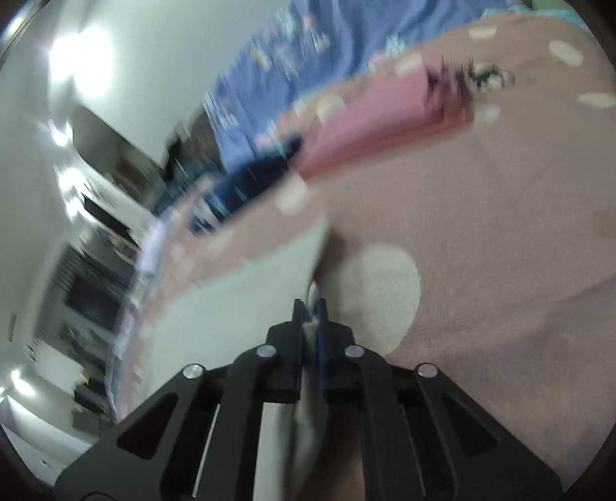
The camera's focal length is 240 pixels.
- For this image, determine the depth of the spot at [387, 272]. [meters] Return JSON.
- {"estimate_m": 0.125}
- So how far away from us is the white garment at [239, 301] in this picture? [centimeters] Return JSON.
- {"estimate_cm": 21.3}
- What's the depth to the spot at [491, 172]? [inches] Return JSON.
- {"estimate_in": 4.3}
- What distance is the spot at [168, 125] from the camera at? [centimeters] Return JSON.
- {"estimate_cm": 132.7}
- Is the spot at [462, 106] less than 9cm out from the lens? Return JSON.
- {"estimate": false}
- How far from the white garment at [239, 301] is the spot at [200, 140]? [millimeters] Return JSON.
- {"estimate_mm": 1259}
